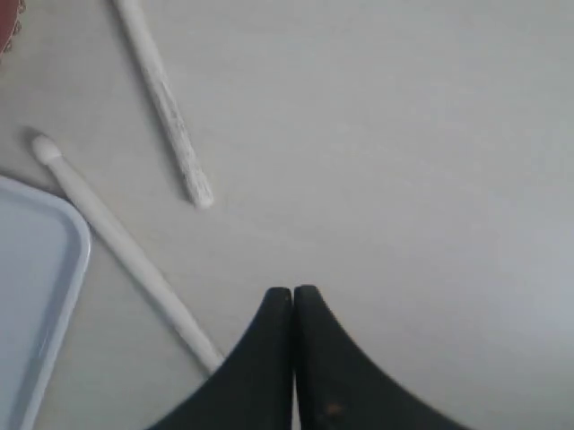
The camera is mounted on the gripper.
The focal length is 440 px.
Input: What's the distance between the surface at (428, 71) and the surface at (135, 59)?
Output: Approx. 18.0 centimetres
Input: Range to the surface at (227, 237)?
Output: Approx. 28.2 centimetres
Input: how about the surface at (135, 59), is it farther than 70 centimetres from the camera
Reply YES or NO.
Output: NO
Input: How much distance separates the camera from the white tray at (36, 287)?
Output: Approx. 28.3 centimetres
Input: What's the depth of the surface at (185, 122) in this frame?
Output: Approx. 27.7 centimetres
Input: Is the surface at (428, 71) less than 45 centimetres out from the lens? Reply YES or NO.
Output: YES
